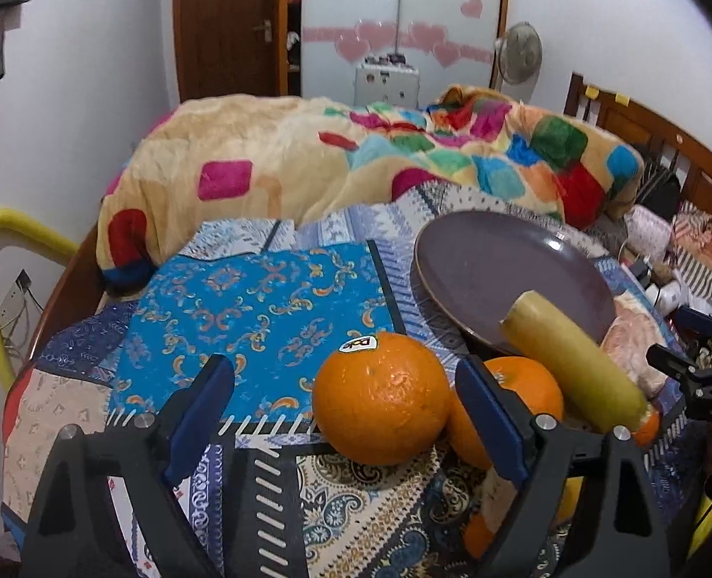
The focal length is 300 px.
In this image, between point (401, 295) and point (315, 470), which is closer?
point (315, 470)

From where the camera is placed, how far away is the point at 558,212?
1.666 ft

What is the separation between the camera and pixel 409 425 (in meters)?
0.116

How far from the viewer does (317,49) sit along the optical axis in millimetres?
1448

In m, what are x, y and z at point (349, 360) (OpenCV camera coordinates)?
(-0.003, 0.032, 0.132)

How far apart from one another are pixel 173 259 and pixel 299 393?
0.237m

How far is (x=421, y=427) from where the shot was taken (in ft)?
0.386

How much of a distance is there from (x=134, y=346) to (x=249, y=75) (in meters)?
2.534

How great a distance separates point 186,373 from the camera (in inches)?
6.78

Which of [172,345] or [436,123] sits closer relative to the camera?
[172,345]

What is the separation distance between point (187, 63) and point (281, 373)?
8.978ft

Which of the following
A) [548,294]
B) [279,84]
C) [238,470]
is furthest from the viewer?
[279,84]

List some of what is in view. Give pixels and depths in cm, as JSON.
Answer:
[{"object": "purple plate", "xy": [512, 273], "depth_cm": 25.0}]

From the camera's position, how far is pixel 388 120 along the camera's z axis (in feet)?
2.798

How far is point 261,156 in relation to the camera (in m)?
0.466

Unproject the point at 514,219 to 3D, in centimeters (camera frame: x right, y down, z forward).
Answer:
(17.5, -7.5, 29.7)

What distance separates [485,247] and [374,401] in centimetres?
21.4

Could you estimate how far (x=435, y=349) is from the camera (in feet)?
0.646
